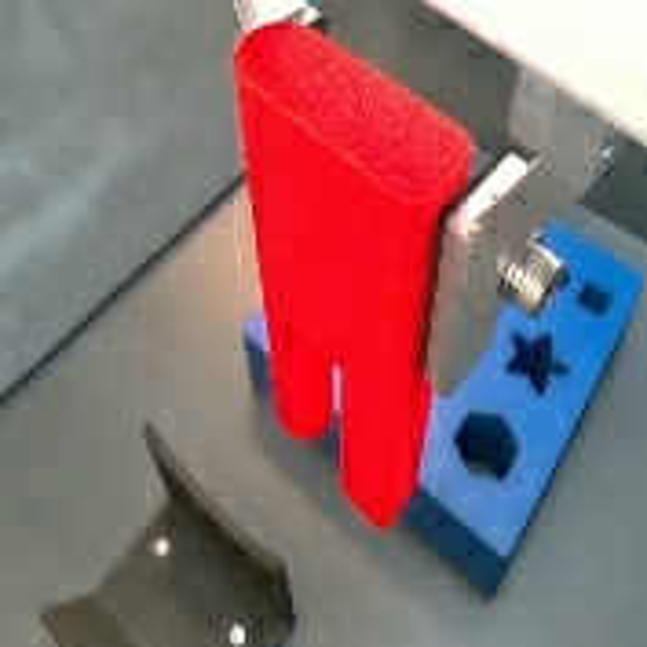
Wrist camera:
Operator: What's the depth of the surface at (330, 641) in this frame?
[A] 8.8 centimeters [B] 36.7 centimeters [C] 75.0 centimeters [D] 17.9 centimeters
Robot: [B] 36.7 centimeters
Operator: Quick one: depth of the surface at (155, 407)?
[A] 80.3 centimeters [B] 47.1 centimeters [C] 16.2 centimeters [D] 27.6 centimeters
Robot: [B] 47.1 centimeters
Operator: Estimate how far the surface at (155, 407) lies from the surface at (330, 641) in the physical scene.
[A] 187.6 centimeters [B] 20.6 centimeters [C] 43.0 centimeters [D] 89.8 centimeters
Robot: [B] 20.6 centimeters
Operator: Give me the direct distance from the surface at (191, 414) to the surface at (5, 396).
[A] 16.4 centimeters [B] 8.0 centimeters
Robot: [A] 16.4 centimeters
